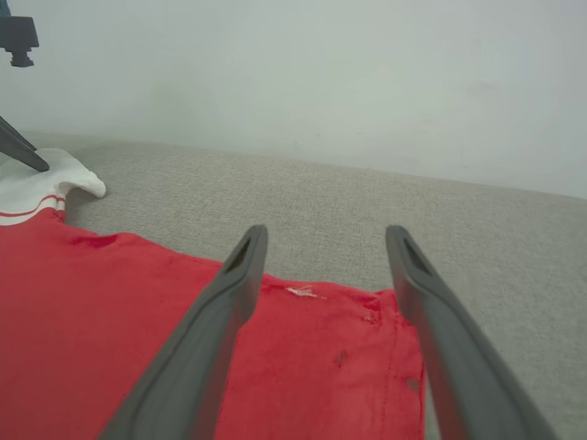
(1) From where this photo was taken, how far away is the surface at (192, 184)? Measure in meters.
Solution: 0.309
(2) Can you measure the surface at (450, 365) to the surface at (544, 359)? Measure in meters.
Solution: 0.158
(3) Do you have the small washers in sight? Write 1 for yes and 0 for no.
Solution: 0
(4) Is there a white wall in this image? Write 1 for yes and 0 for no.
Solution: 1
